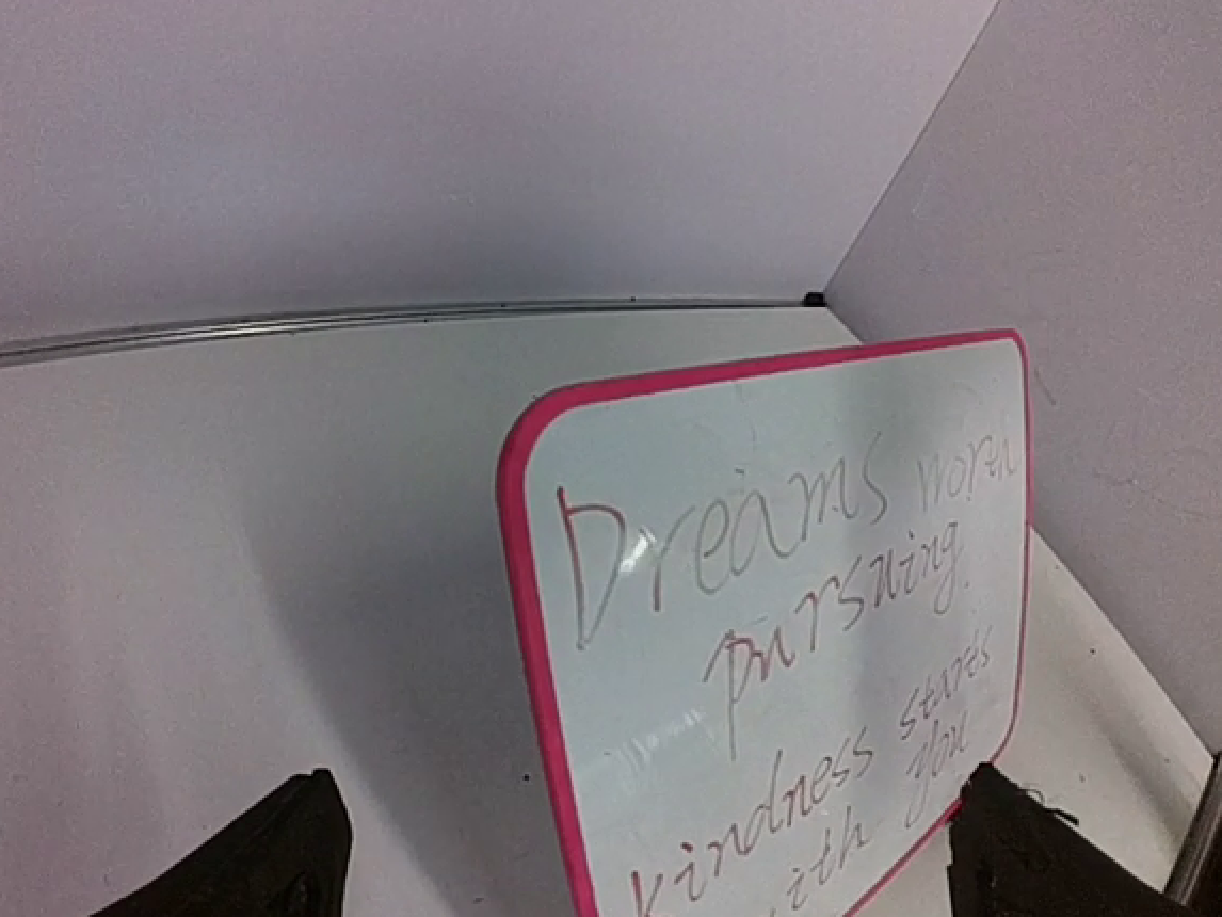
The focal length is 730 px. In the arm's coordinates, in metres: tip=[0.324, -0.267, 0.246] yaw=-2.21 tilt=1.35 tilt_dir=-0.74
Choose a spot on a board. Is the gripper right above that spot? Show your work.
Board: pixel (768, 551)
Spot straight below the gripper: below the image
Gap right in the image ≈ 0.066 m
Gap up in the image ≈ 0.125 m
Image right, in the arm's axes = (cos(yaw), sin(yaw)) = (cos(-2.21), sin(-2.21)) = (-0.597, -0.803)
Image up, in the arm's axes = (-sin(yaw), cos(yaw)) = (0.803, -0.597)
Move = gap right × image right + gap up × image up = 0.066 × (-0.597, -0.803) + 0.125 × (0.803, -0.597) = (0.061, -0.128) m
New position = tip + move = (0.324, -0.267) + (0.061, -0.128) = (0.385, -0.395) m
Distance to move = √(0.061² + (-0.128)²) = 0.142 m
Lined up (within 0.02 m)? 0.142 ≥ 0.02, so no
